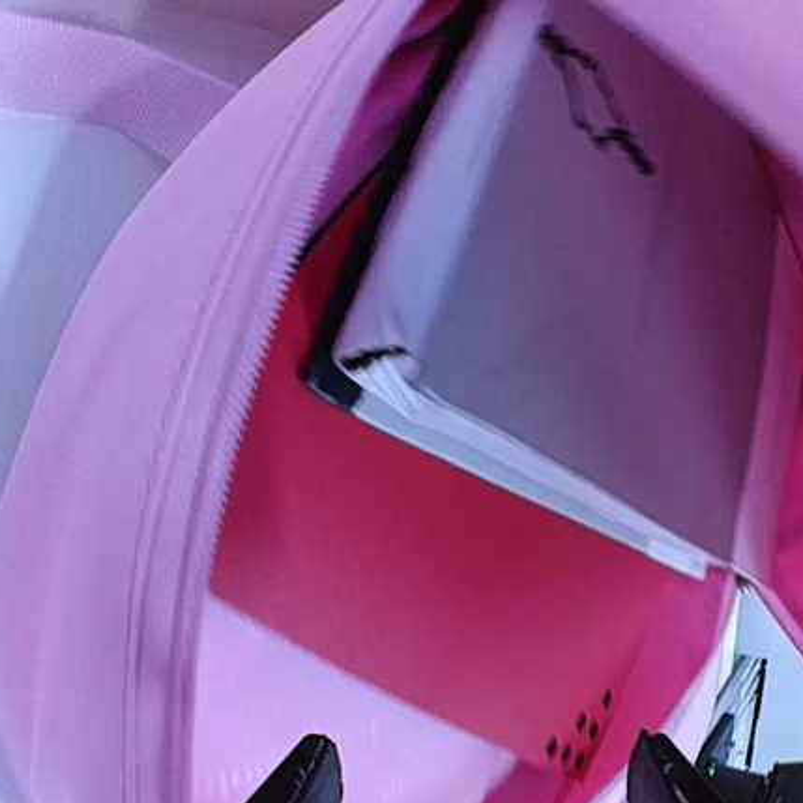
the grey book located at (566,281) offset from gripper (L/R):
Right by 1.5 centimetres
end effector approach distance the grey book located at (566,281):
7.1 centimetres
